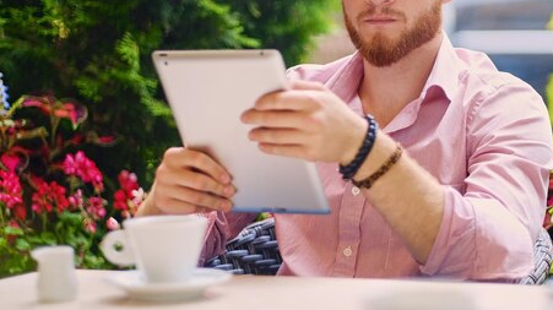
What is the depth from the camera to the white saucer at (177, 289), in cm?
135.6
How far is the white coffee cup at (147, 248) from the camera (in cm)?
137.8
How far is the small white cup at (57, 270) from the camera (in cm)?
137.7
